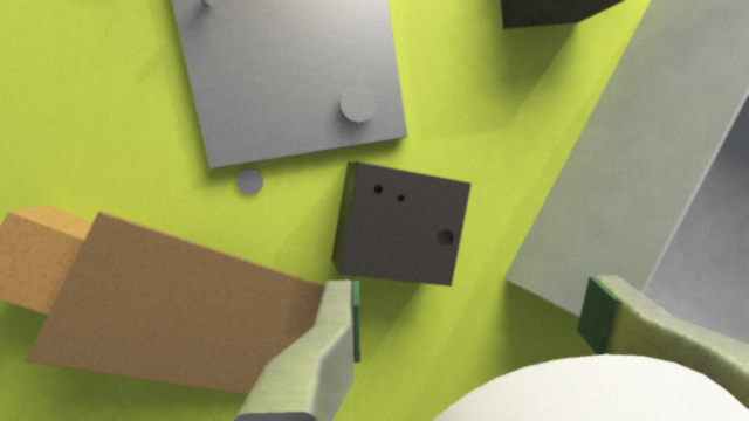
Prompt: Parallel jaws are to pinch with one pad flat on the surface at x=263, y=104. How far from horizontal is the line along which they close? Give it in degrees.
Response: About 90°

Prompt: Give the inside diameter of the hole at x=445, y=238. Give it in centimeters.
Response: About 1.3 cm

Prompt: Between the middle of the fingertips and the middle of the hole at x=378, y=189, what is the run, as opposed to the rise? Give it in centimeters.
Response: About 3.4 cm

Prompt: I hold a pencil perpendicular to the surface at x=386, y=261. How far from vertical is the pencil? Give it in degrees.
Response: About 0°

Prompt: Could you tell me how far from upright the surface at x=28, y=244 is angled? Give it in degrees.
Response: About 90°

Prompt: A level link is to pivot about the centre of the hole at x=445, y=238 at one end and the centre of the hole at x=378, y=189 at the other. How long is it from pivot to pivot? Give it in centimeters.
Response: About 6.2 cm

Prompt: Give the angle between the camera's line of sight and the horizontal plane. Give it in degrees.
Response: About 75°

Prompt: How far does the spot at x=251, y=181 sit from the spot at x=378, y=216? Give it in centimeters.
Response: About 9.8 cm

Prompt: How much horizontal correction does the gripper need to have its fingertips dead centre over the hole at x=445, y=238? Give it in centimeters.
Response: About 4.8 cm

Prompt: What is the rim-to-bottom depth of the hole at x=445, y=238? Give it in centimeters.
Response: About 0.5 cm

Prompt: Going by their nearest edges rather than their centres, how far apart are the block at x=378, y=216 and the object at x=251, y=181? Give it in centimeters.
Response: About 6.0 cm

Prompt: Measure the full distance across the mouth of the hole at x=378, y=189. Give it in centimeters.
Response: About 0.6 cm

